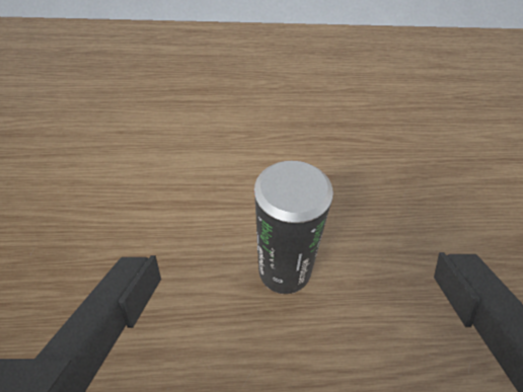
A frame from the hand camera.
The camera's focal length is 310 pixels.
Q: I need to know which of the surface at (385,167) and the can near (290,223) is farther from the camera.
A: surface at (385,167)
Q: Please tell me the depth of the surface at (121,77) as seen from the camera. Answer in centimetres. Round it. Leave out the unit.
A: 52
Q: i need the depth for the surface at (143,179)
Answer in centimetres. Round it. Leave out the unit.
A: 39
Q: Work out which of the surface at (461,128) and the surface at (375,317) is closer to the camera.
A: surface at (375,317)
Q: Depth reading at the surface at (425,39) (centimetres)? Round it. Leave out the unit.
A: 61
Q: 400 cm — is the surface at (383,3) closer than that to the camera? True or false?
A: true
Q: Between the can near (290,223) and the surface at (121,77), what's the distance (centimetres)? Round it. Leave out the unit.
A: 46
